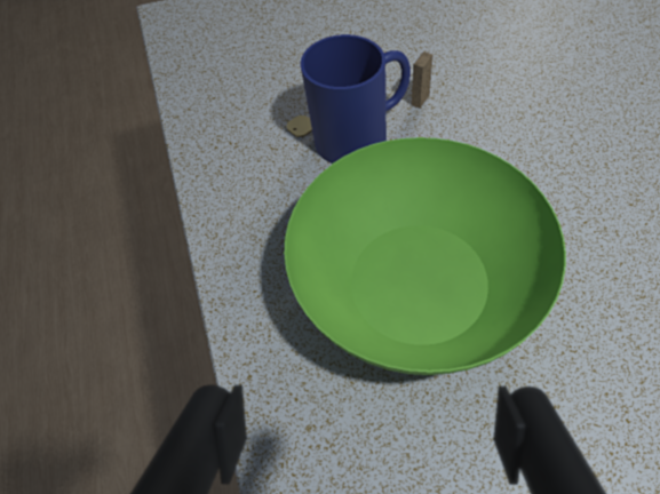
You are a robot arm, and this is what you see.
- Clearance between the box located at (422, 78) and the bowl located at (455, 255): 12 centimeters
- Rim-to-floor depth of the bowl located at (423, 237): 7 centimeters
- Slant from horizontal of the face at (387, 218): 42°
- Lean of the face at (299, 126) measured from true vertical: 89°
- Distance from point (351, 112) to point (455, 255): 16 centimeters
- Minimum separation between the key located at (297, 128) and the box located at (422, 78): 9 centimeters
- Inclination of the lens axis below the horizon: 56°
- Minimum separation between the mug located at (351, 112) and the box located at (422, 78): 1 centimeter
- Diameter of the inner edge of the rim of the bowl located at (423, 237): 21 centimeters
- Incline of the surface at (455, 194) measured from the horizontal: 50°
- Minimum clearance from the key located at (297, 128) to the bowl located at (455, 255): 13 centimeters
